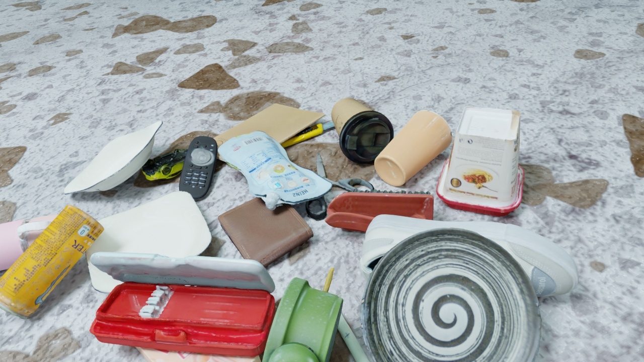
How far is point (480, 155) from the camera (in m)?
0.598
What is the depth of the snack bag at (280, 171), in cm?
71.8
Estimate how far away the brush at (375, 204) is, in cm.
63.2
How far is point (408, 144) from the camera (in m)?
0.700
